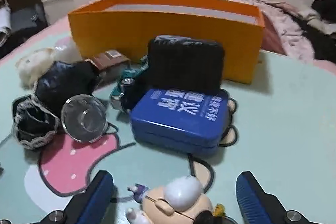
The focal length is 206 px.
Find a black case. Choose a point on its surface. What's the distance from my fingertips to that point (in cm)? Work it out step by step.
Where the fingertips would meet: at (175, 178), depth ≈ 12.9 cm
Black case: at (186, 61), depth ≈ 14.5 cm
Ahead = object depth - fingertip depth = 14.5 - 12.9 = 1.6 cm
Right of the fingertips ≈ 0.8 cm
Down from the fingertips ≈ -8.0 cm
Straight-line distance = √(ahead² + right² + down²) = √(1.6² + 0.8² + (-8.0)²) = 8.2 cm
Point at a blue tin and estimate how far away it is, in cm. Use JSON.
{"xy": [178, 117], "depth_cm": 13.4}
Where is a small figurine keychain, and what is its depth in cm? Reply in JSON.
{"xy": [178, 211], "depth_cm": 8.5}
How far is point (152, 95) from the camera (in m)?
0.152
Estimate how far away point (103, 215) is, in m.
0.094
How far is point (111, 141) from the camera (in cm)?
14.6
